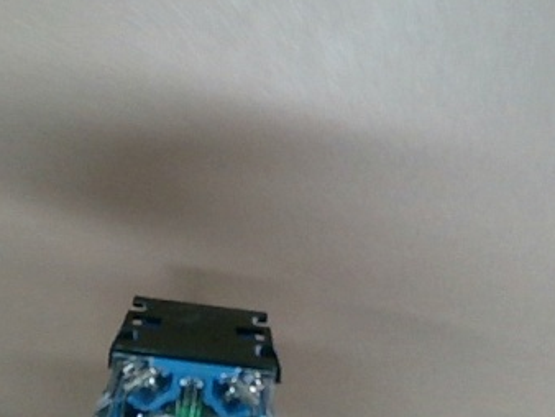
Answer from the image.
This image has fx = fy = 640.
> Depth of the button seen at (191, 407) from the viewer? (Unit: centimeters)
The depth is 12.6 cm.
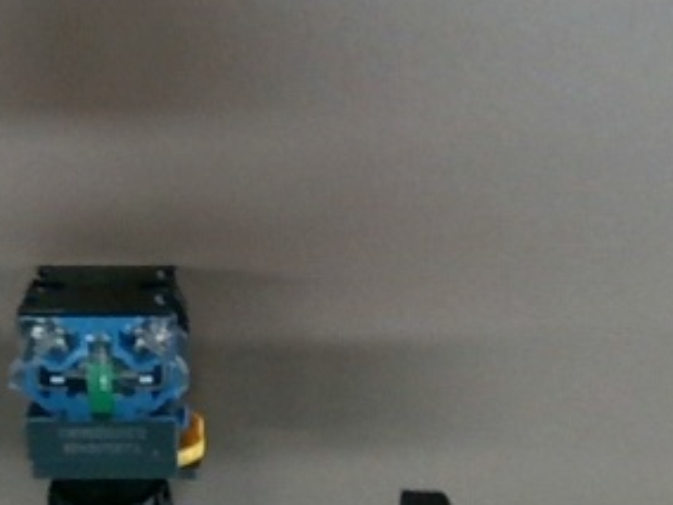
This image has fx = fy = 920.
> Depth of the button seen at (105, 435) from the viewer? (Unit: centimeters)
The depth is 19.0 cm.
